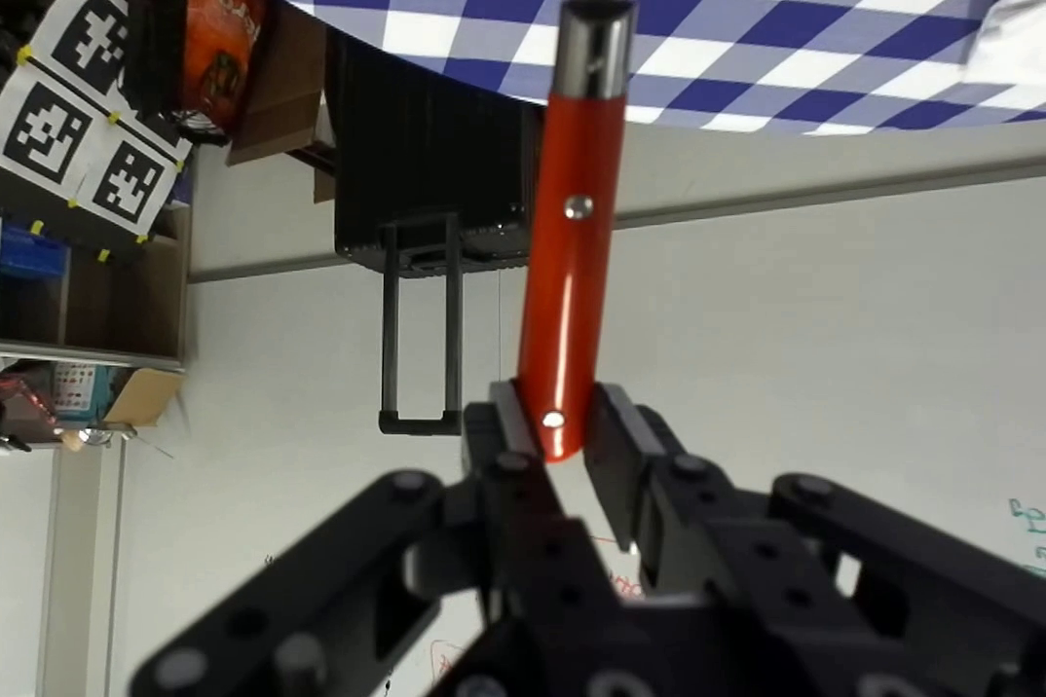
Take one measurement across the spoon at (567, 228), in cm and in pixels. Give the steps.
True size ~ 1.6 cm
Edge pixels: (533, 225), (610, 233)
Size in pixels = sqrt((610 - 533)**2 + (233 - 225)**2) = 77 px
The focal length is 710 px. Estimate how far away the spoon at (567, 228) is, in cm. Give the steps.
Distance from the camera = focal length * true size / size in pixels = 710 * 1.6 / 77 = 14.8 cm
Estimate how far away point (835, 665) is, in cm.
7.6
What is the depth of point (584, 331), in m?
0.153
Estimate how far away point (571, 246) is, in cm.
14.7
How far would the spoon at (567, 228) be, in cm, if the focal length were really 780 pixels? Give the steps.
Distance from the camera = focal length * true size / size in pixels = 780 * 1.6 / 77 = 16.2 cm
